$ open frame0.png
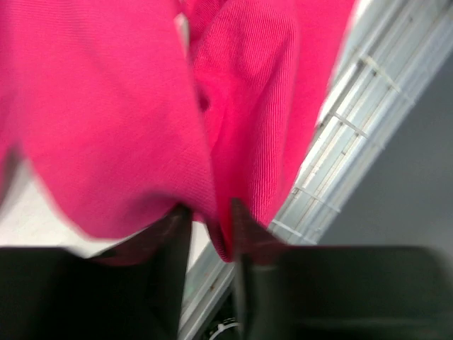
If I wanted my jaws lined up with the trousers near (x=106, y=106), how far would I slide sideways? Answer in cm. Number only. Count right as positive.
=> -7.2
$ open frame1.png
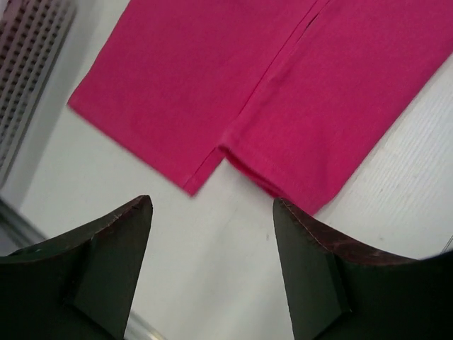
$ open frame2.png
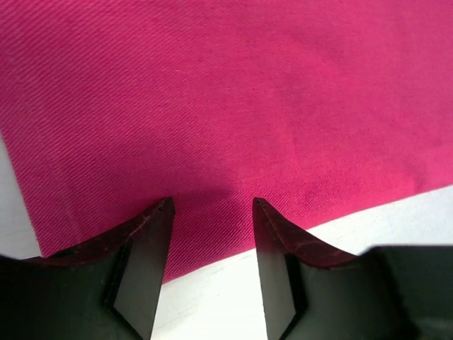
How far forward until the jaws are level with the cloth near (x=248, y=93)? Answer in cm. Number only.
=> 5.0
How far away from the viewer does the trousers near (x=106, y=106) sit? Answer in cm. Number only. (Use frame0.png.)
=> 18.5
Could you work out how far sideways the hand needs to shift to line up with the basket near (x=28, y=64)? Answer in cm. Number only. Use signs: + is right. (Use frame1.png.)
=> -22.1
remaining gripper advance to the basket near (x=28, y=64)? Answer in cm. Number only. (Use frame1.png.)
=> 21.7
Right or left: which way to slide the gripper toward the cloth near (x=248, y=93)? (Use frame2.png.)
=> right
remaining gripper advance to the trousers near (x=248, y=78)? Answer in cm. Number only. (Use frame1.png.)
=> 18.3
